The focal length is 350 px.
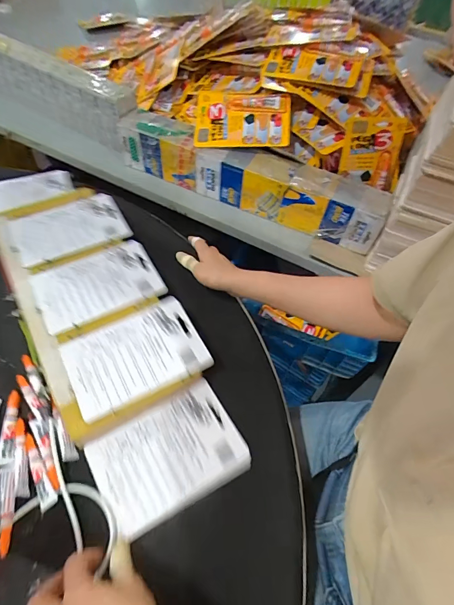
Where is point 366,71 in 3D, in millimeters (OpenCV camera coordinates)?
(273, -452, 692)

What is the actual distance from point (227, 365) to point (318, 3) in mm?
1883

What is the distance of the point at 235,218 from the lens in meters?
0.66

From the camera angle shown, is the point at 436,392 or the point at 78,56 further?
the point at 78,56

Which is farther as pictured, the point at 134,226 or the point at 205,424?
the point at 134,226

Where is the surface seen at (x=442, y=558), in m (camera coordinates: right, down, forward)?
(0.118, 0.139, 0.193)

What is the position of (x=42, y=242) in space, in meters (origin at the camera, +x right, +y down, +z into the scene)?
(-0.286, -0.092, 0.547)

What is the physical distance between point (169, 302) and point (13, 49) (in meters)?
0.68

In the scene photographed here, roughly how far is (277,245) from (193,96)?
0.44 metres

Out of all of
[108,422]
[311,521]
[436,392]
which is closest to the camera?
[436,392]

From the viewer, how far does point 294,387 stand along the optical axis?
117.7 centimetres

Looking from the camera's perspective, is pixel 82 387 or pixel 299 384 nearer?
pixel 82 387

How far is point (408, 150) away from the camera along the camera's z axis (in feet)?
2.57

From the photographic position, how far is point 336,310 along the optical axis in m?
0.45

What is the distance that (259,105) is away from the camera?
2.136 ft

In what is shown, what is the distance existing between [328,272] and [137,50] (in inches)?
39.63

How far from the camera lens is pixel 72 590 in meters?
0.29

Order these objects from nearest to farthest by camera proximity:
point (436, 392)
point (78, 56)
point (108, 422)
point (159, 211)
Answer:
point (436, 392)
point (108, 422)
point (159, 211)
point (78, 56)

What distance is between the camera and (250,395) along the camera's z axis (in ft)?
1.56

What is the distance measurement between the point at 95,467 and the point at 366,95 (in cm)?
76.6

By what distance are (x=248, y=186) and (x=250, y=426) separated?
41.0cm

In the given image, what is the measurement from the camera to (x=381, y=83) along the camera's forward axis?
72.5 centimetres

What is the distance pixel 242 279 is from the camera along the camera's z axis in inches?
19.67
